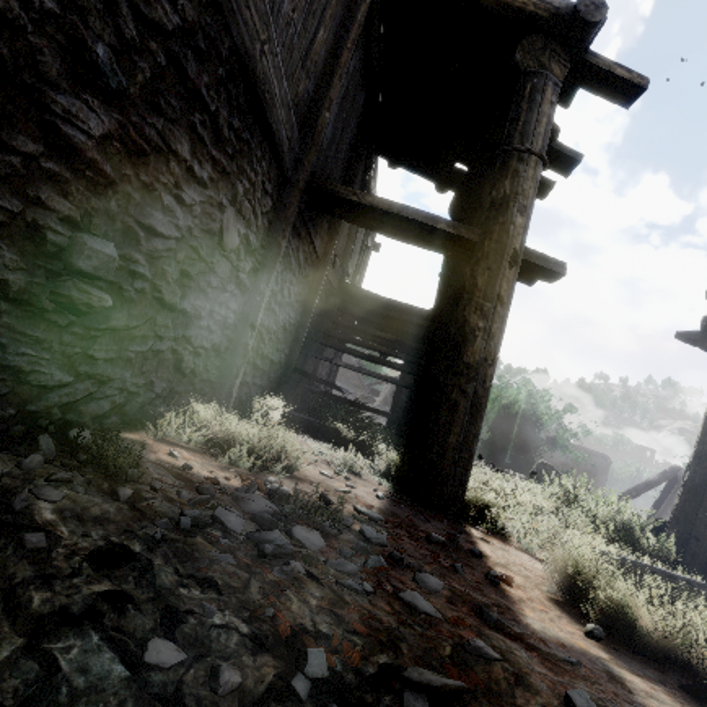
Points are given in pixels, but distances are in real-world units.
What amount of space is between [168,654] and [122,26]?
2080 millimetres

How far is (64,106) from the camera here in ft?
5.48

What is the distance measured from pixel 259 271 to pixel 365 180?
5.82 m

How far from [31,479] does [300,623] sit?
40.3 inches

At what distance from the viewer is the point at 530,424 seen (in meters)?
40.6

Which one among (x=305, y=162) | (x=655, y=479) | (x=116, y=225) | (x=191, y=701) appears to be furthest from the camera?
(x=655, y=479)

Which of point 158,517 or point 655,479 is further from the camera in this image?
point 655,479

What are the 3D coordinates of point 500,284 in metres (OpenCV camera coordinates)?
(1.30, -0.64, 4.76)

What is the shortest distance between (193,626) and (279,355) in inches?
208

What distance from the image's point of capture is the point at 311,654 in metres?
1.45

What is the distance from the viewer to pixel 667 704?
218cm

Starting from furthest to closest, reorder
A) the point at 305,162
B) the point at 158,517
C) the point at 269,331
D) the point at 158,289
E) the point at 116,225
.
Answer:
the point at 269,331
the point at 305,162
the point at 158,289
the point at 116,225
the point at 158,517

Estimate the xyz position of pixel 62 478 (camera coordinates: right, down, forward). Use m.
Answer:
(-1.03, 0.44, 1.82)

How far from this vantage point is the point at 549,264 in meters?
4.94

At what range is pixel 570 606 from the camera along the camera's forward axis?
9.84 ft

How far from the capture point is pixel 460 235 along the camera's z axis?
5.00 m

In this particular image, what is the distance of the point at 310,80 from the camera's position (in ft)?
15.1

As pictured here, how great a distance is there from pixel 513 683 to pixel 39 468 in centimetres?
175

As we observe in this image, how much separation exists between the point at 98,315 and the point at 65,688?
1.64m

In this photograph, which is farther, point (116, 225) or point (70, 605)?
point (116, 225)

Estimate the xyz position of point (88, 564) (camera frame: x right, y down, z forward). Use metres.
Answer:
(-0.76, 0.60, 1.50)

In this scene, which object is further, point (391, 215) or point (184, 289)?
point (391, 215)

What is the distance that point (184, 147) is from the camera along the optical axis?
2.57m
